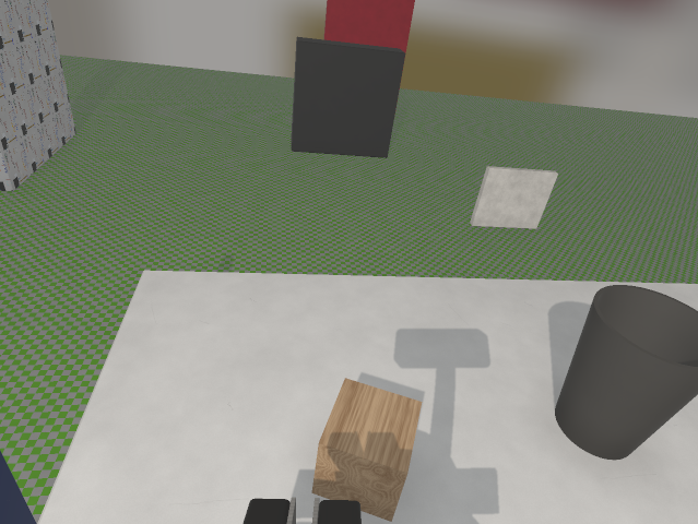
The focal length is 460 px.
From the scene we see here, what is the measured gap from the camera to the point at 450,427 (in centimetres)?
35.6

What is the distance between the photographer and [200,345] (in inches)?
15.60

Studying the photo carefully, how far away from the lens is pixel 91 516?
0.890 ft

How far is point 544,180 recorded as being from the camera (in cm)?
208.6

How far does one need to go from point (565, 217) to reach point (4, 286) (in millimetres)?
2438

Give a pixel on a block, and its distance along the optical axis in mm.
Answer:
(367, 448), 271 mm

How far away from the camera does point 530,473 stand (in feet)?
1.09

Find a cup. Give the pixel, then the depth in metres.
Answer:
(628,377), 0.300 metres

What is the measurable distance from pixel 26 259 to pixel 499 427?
1.72 metres

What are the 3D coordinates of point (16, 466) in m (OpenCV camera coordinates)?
(-0.709, 0.437, 0.974)

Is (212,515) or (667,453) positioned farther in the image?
(667,453)

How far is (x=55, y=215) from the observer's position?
181.2cm

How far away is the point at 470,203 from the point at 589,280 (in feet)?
2.38

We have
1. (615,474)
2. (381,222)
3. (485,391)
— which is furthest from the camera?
(381,222)

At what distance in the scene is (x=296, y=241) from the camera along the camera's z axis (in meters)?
1.87

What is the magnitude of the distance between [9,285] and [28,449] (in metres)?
0.66

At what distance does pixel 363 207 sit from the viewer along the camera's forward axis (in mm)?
2201

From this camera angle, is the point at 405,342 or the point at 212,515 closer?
the point at 212,515

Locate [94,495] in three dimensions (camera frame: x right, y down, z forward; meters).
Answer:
(-0.157, 0.144, 0.282)
